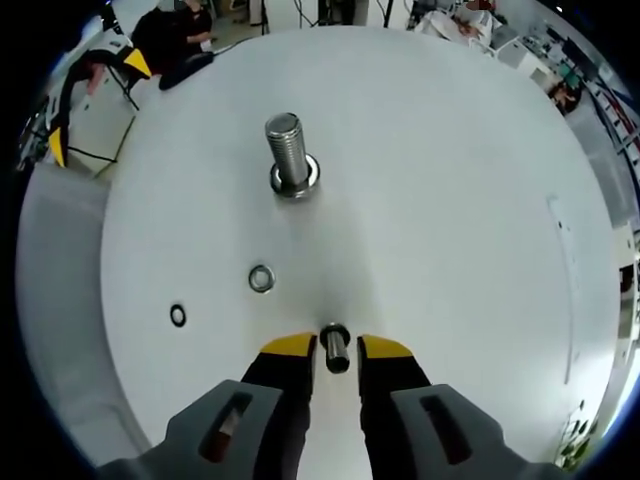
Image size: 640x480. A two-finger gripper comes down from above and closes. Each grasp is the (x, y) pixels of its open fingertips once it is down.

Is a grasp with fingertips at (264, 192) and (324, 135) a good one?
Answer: Yes

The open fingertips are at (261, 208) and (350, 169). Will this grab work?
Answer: No

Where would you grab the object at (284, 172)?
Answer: [[259, 167], [322, 150]]

